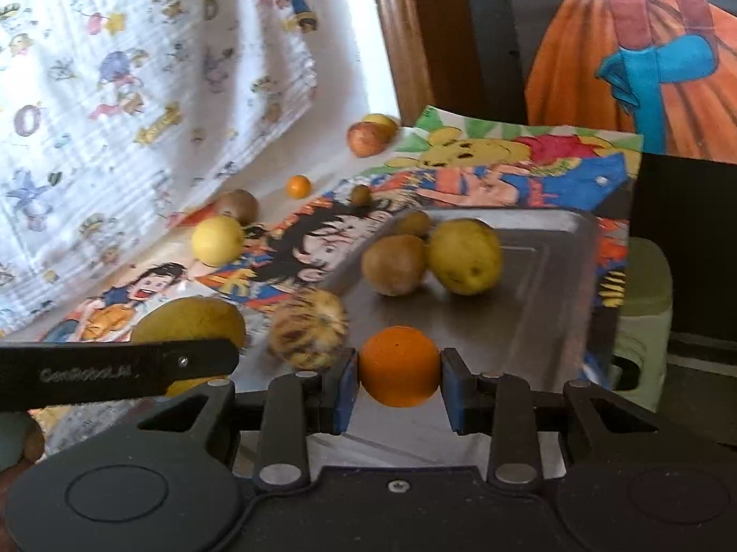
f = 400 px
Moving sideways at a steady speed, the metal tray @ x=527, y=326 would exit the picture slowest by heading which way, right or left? left
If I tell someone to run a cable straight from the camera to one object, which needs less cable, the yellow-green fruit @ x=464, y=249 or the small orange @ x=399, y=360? the small orange
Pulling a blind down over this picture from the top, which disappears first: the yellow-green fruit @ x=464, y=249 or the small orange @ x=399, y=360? the yellow-green fruit
